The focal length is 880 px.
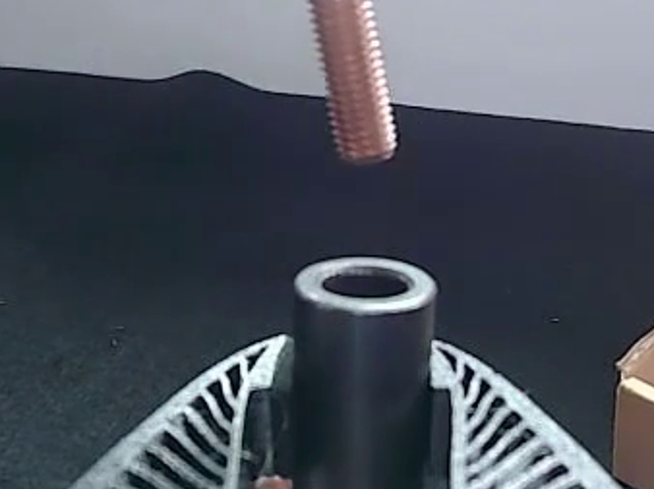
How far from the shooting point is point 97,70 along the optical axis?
1.873ft

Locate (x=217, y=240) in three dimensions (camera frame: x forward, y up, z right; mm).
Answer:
(406, 2, -50)

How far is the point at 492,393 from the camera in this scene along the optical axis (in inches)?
4.60

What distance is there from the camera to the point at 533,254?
372 millimetres

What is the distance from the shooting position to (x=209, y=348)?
0.343m

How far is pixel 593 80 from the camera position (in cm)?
44.9

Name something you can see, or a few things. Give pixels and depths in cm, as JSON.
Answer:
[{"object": "sleeve", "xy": [362, 435], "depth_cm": 12.1}]

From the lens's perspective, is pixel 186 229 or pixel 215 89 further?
pixel 215 89

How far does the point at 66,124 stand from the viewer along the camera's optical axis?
0.525 meters

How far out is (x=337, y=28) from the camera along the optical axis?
13.1 centimetres

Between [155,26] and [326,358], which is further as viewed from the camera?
[155,26]

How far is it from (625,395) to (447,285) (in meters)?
0.121

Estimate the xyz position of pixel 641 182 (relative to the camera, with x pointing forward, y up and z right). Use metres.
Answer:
(0.410, 0.029, 0.150)

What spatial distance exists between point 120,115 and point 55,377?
231 mm

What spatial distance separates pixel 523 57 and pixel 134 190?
0.214 m

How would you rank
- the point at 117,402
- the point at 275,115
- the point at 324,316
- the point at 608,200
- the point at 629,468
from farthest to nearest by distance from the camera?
the point at 275,115
the point at 608,200
the point at 117,402
the point at 629,468
the point at 324,316

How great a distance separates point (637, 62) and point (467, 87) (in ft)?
0.299

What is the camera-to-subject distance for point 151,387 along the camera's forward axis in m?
0.329
